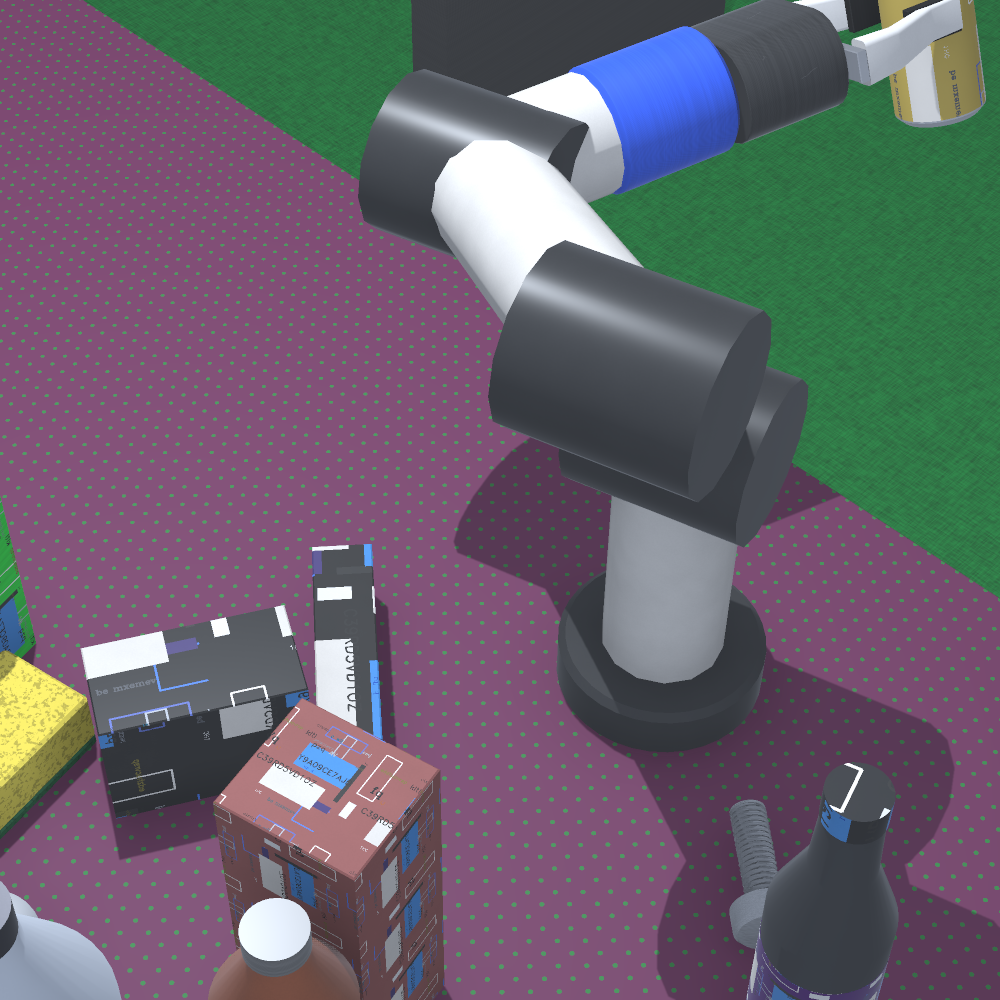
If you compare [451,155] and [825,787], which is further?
[451,155]

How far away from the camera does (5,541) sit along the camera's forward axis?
1158 millimetres

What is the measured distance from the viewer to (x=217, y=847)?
3.733ft

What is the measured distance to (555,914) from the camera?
1.112 metres

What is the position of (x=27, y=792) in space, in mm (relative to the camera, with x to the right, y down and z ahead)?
(-255, 158, 1142)

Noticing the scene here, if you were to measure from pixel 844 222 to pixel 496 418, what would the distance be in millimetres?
2005

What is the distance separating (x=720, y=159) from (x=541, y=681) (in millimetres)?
1859

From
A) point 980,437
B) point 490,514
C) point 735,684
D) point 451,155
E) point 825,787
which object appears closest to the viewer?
point 825,787

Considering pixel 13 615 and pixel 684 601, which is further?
pixel 13 615

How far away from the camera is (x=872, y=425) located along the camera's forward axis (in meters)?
2.612

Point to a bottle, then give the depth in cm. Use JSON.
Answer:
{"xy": [832, 900], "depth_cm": 92.0}

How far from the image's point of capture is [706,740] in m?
1.178

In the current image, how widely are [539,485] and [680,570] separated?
23.3 cm

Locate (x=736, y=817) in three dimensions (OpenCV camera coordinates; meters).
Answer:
(0.126, 0.169, 1.125)

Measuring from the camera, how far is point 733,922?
3.556 ft

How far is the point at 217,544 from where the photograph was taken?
1283mm

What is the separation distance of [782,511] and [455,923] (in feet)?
1.154

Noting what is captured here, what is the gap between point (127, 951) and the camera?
1095mm
